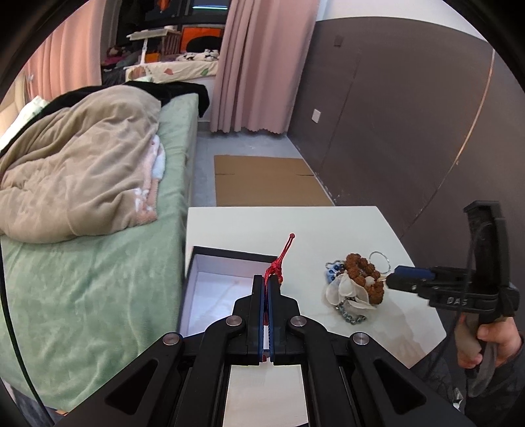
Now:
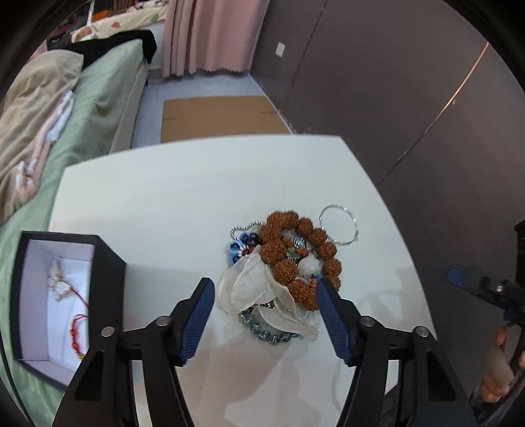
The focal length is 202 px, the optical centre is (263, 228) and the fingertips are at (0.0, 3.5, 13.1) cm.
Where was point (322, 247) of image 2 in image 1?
[373, 273]
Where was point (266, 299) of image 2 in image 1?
[352, 295]
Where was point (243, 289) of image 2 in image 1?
[342, 290]
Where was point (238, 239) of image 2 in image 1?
[332, 268]
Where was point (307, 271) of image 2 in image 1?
[369, 283]
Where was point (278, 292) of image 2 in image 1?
[358, 291]
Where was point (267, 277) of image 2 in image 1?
[353, 284]
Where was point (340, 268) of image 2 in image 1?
[383, 284]
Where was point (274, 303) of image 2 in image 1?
[355, 298]
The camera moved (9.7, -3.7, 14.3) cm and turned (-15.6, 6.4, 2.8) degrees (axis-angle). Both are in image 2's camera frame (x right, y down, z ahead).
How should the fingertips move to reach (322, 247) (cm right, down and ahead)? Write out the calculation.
Same point in image 1: (373, 273)
Lens distortion: too large to triangulate
Depth ≈ 19.0 cm
Right of the camera ≈ 5.7 cm
Down from the camera ≈ 1.8 cm
From the fingertips = (right, down, depth) - fingertips = (5.7, 1.8, 19.0) - (0.0, 3.5, 13.1) = (5.7, -1.7, 5.9) cm
Between the fingers? no
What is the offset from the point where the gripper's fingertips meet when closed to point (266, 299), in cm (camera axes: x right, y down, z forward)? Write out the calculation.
Same point in image 1: (352, 295)
Lens distortion: too large to triangulate
Depth ≈ 14.1 cm
Right of the camera ≈ 0.2 cm
Down from the camera ≈ 5.2 cm
From the fingertips = (right, down, depth) - fingertips = (0.2, 5.2, 14.1) - (0.0, 3.5, 13.1) = (0.2, 1.7, 1.0) cm
Between the fingers? no
